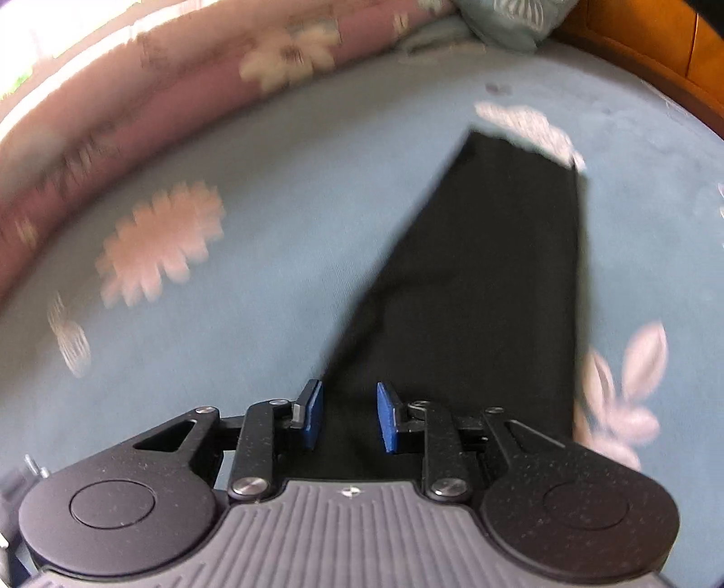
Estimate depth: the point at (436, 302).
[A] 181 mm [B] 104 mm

[A]

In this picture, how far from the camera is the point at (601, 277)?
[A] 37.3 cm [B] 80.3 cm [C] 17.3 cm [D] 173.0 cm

[C]

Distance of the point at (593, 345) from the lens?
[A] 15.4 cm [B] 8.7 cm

[A]

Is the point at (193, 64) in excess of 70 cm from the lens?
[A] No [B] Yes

[A]

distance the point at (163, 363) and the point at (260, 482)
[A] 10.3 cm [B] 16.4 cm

[B]

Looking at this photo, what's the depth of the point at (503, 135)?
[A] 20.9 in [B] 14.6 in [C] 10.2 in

[C]

